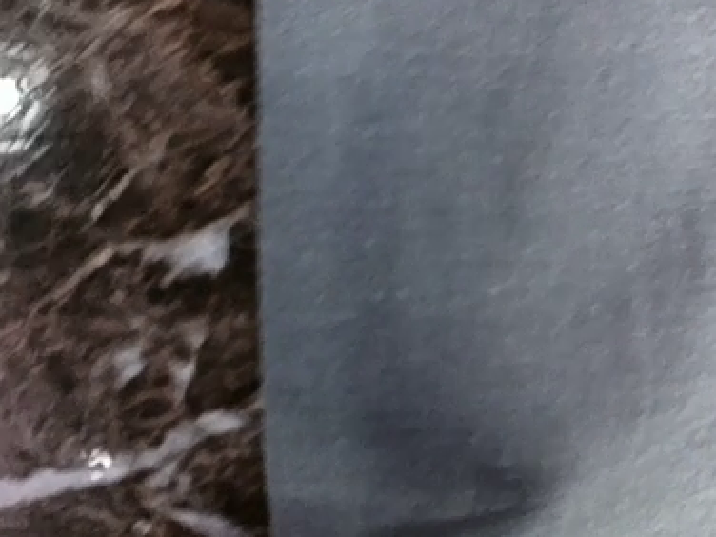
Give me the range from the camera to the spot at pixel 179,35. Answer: 0.078 metres
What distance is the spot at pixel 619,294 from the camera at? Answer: 0.096 metres
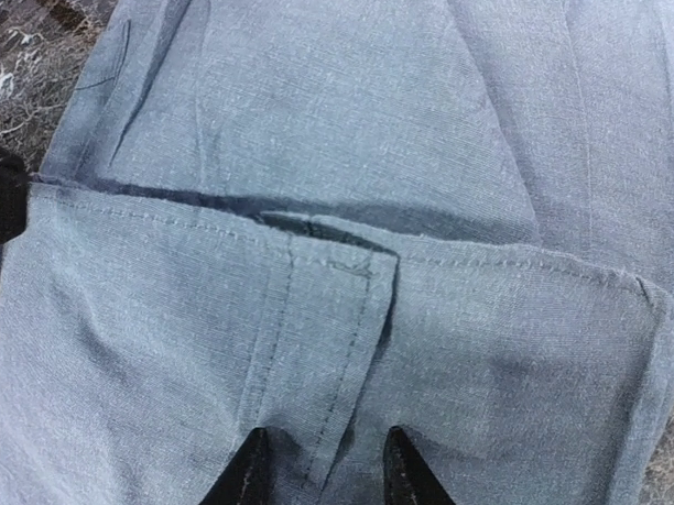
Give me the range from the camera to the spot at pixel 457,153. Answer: 0.097 metres
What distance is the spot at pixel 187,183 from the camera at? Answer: 0.106 metres
